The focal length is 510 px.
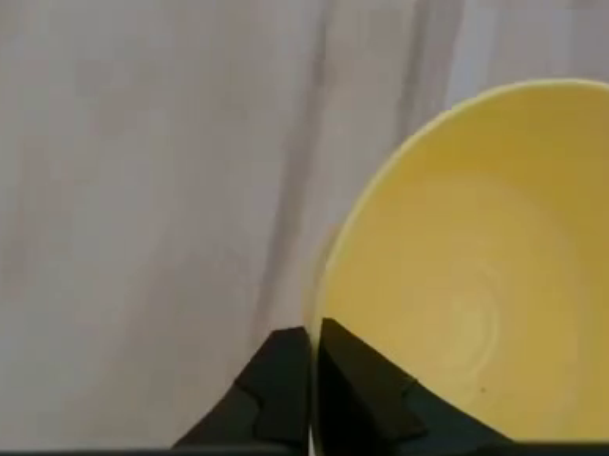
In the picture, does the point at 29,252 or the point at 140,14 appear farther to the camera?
the point at 140,14

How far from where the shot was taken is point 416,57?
280 mm

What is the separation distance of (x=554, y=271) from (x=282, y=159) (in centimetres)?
12.8

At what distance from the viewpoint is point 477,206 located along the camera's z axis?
146 mm

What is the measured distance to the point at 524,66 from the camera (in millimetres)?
300

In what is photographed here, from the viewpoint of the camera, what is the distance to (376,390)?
2.85 inches

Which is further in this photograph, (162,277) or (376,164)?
(376,164)

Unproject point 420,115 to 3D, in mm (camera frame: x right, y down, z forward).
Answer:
(59, -57, 270)

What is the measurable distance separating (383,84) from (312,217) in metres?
0.085

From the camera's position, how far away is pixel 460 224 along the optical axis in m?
0.145

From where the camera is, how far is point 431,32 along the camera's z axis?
28.8 centimetres

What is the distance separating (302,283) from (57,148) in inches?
4.81

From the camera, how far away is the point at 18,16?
0.224 m

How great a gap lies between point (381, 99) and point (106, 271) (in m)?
0.159

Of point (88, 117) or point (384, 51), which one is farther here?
point (384, 51)

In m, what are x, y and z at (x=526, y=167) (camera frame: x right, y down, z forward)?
(0.060, -0.016, 0.145)

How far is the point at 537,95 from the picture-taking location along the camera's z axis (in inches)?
5.10
